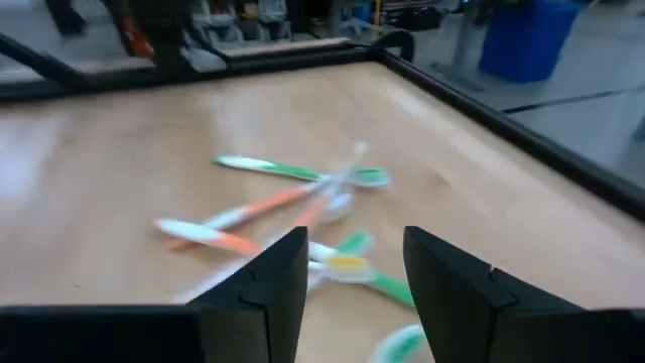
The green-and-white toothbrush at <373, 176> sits 19.8 centimeters from the gripper's fingertips.
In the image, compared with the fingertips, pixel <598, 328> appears lower.
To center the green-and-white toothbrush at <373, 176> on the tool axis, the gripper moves 3.5 centimeters to the right and 4.5 centimeters down.
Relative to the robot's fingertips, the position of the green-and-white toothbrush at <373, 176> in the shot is higher.
